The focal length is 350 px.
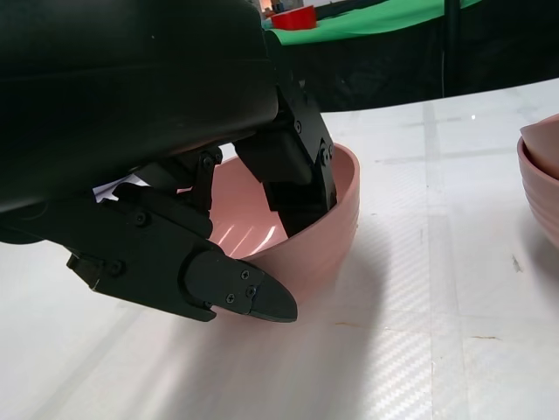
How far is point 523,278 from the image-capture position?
0.16 meters

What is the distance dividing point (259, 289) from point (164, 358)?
3.56 inches

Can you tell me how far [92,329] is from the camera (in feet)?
0.68

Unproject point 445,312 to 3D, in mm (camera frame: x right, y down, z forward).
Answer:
(73, 47, 157)

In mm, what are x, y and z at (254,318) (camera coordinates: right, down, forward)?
(-16, 58, 183)

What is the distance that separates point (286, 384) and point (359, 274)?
0.240 feet

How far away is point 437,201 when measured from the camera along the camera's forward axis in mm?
237

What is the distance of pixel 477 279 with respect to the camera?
169 mm

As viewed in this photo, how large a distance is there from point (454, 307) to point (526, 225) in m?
0.08

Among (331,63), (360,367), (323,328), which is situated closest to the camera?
(360,367)

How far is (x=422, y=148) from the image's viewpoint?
318mm

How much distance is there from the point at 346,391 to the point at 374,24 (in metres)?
0.68

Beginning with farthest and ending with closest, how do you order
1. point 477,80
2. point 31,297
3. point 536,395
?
point 477,80
point 31,297
point 536,395

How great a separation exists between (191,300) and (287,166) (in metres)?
0.06

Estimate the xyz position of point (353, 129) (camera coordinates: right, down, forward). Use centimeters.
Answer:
(8.2, -9.5, 41.1)

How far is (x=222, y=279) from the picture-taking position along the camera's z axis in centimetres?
10.5

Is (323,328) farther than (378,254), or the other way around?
(378,254)

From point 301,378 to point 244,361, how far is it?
3.0 cm

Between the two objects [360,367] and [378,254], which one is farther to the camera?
[378,254]

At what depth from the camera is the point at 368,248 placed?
21.1 centimetres

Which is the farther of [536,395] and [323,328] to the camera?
[323,328]

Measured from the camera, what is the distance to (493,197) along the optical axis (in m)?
0.23

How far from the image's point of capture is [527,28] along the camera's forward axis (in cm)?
58.3
